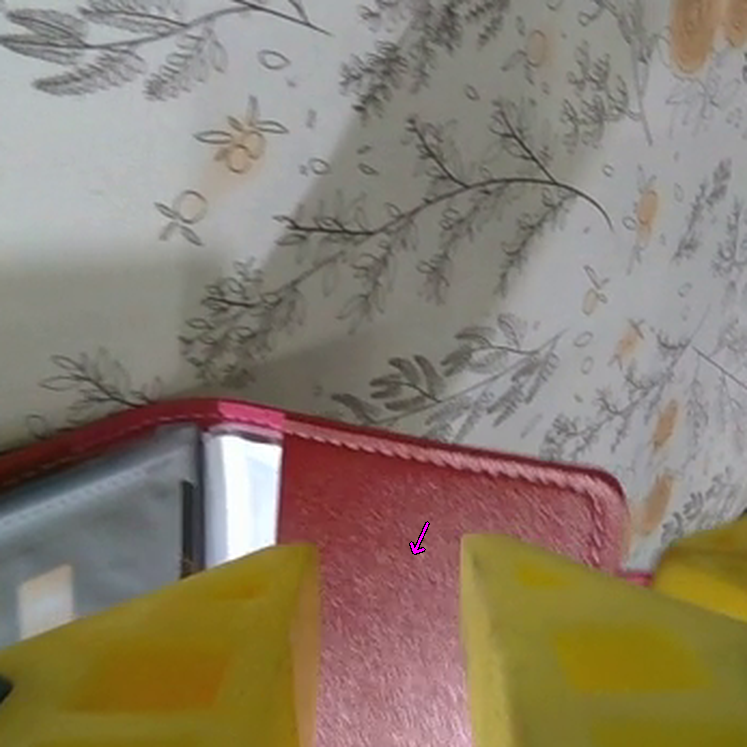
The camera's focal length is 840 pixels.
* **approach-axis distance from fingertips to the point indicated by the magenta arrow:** 3.3 cm
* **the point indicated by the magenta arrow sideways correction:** 0.4 cm to the right
